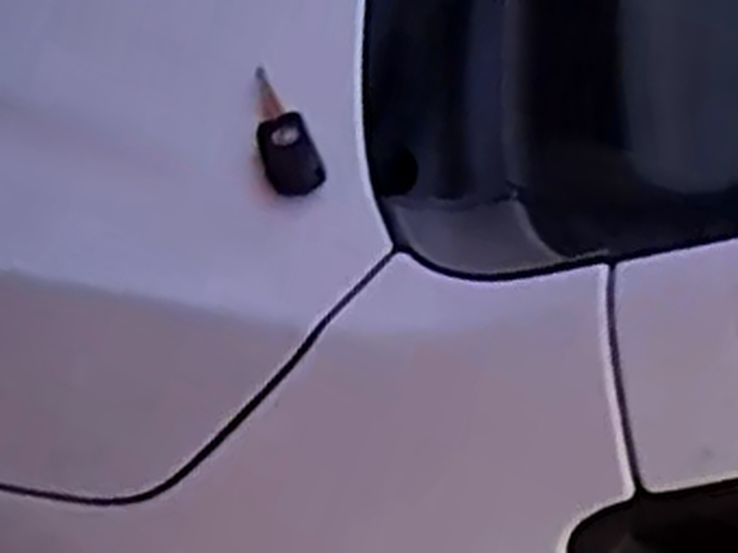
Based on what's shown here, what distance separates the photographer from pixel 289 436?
0.66 metres

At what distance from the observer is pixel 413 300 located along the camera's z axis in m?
0.65

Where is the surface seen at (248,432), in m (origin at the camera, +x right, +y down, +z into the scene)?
(-0.057, 0.075, 0.655)

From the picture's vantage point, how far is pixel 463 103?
733 millimetres

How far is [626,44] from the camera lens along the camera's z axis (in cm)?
68.8

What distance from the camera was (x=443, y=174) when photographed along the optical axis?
0.71 m

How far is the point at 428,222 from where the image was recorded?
2.182 ft

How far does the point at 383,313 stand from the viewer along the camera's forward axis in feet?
2.11

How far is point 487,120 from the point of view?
2.328ft

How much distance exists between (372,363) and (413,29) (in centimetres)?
21.0

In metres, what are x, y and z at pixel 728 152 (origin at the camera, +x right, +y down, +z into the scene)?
(0.175, -0.060, 0.655)

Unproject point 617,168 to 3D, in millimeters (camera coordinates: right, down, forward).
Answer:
(121, -53, 654)

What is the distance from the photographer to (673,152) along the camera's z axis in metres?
0.65

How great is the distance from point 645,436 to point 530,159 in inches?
6.65
